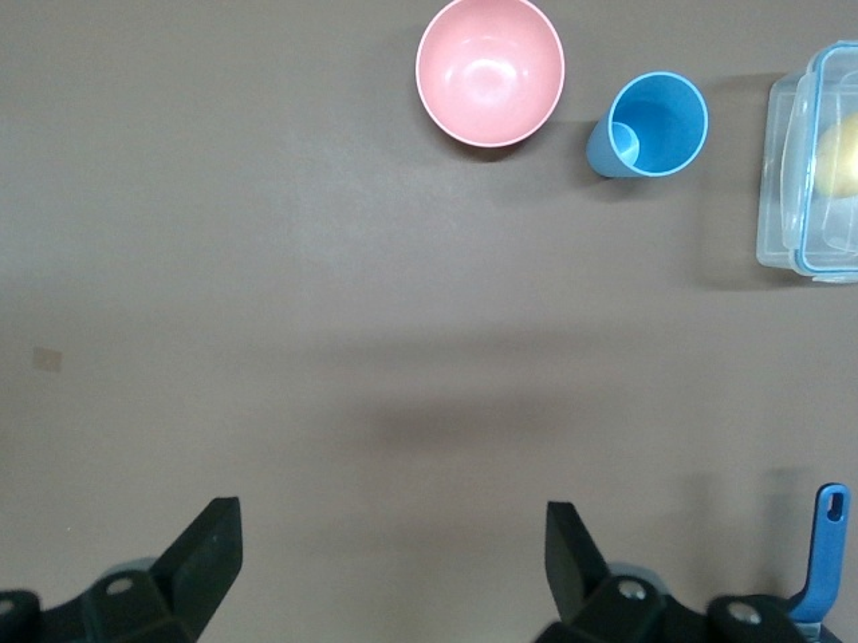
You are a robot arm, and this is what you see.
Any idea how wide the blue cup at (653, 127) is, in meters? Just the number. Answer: 0.088
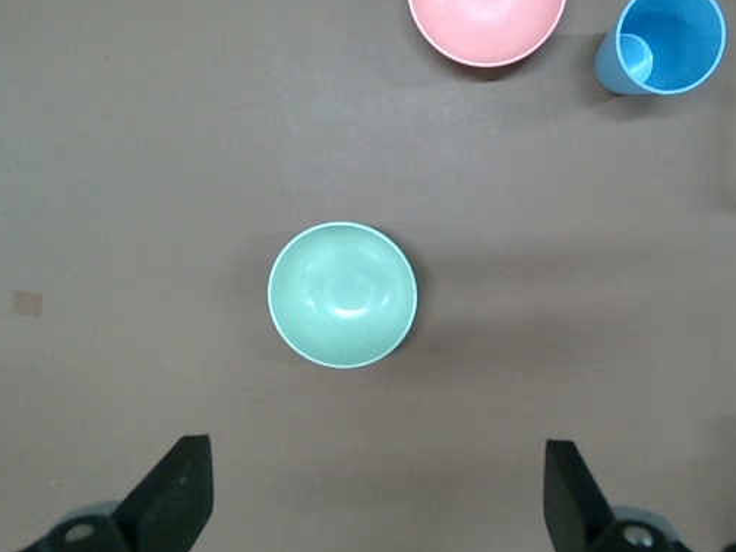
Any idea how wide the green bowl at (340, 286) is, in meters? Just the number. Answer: 0.138
